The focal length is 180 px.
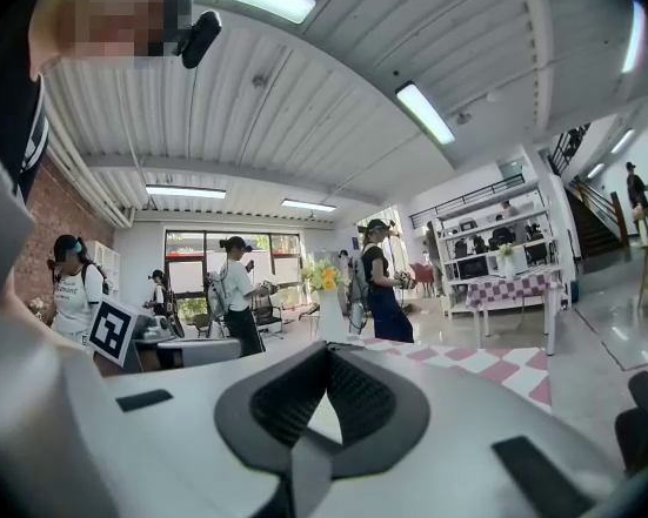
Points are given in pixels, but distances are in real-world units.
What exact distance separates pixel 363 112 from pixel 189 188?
8.586 feet

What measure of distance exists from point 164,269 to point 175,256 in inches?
16.71

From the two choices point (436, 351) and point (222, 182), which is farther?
point (222, 182)

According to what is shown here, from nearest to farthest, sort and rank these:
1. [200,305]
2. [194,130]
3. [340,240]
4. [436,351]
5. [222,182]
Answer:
[436,351]
[194,130]
[222,182]
[200,305]
[340,240]

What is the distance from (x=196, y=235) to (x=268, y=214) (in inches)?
75.17

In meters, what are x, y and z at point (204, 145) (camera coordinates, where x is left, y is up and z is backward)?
(1.600, 1.497, -1.830)

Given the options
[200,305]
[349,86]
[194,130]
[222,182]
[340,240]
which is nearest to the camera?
[349,86]

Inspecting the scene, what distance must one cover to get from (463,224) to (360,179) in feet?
7.079

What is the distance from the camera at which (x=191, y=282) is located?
367.1 cm

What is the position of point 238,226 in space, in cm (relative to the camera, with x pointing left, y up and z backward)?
(223.4, 84.4, -430.7)

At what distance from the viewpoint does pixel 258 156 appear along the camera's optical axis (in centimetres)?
232.3

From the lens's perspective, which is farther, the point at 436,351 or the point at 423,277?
the point at 423,277

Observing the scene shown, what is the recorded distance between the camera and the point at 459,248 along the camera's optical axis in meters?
3.652

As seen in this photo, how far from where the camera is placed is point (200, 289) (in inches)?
148.31

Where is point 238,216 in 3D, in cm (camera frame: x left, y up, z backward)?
(216.8, 105.6, -415.1)

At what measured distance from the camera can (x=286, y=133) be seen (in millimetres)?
1976

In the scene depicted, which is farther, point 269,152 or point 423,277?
point 423,277

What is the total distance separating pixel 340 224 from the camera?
541.8cm

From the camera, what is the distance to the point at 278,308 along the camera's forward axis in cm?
375.2

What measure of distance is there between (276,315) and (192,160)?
3481mm

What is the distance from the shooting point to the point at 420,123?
6.032ft

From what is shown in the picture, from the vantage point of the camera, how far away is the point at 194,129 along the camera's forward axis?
5.072 ft

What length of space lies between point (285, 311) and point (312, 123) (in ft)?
13.668
